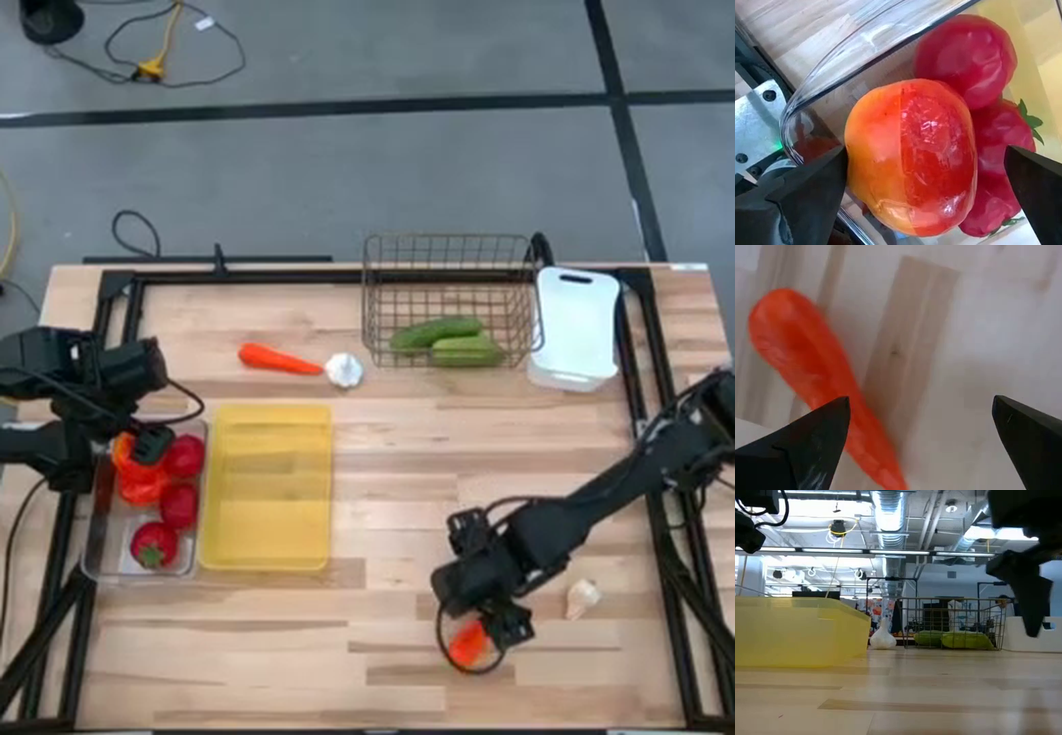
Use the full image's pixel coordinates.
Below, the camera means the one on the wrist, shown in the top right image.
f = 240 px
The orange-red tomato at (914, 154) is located 22 mm from the end effector's fingertips.
